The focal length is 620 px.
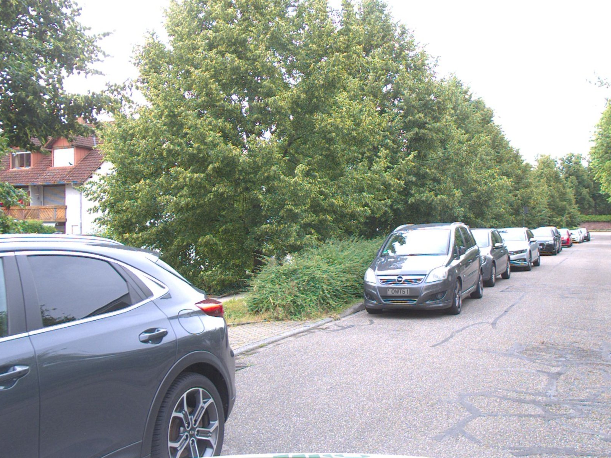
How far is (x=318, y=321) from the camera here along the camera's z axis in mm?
10718

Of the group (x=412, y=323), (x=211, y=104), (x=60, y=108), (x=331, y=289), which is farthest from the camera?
(x=211, y=104)

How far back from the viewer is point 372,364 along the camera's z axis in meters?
7.05

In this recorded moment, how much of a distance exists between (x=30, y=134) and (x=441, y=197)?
1691cm

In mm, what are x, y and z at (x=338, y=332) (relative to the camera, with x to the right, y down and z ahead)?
(509, 1541, 9650)

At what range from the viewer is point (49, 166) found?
45697 millimetres

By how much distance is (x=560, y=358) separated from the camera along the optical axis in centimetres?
735

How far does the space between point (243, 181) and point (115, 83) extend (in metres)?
6.69

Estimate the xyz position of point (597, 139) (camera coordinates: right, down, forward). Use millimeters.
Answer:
(25694, -7507, 55033)

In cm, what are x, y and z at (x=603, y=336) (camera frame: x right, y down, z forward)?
(421, 145, 884)

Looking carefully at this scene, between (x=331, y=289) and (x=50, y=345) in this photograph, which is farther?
(x=331, y=289)

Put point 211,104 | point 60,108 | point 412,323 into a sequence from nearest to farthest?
point 60,108 < point 412,323 < point 211,104

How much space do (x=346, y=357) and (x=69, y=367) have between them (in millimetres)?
5172

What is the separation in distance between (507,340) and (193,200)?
8066mm

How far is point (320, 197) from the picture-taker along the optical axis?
49.5 ft

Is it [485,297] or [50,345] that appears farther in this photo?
[485,297]

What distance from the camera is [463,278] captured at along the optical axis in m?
11.6

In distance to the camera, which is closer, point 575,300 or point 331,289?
point 331,289

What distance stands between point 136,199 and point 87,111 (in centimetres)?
861

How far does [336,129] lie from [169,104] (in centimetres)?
404

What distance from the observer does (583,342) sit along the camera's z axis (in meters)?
8.41

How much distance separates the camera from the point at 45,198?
45.6 m

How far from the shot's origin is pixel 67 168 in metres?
44.5
